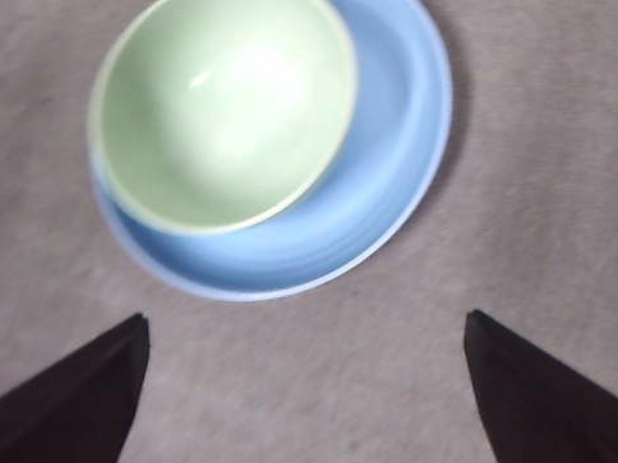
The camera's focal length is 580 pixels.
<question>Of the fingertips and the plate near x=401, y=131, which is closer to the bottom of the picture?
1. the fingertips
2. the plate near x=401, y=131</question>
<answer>1</answer>
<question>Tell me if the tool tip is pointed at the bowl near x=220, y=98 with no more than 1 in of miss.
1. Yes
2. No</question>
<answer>2</answer>
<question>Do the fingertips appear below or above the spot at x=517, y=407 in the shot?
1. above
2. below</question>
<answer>1</answer>
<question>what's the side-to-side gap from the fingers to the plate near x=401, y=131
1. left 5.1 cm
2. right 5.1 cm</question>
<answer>2</answer>
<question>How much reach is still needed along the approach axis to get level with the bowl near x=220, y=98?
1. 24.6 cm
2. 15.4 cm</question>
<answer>1</answer>
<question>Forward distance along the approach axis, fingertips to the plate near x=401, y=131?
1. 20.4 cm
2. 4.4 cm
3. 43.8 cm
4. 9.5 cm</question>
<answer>1</answer>
